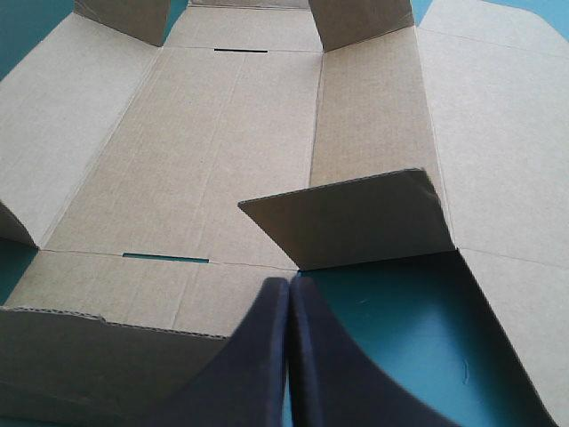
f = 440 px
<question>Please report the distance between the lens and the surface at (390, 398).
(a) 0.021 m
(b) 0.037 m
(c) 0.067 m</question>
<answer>(c) 0.067 m</answer>
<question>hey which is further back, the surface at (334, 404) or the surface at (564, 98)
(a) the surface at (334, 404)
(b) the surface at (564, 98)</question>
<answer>(b) the surface at (564, 98)</answer>
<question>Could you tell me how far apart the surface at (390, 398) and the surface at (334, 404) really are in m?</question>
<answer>0.009 m.</answer>
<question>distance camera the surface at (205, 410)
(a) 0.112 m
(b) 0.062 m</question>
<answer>(b) 0.062 m</answer>
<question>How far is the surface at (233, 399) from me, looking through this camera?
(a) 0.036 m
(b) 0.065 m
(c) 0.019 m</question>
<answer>(b) 0.065 m</answer>
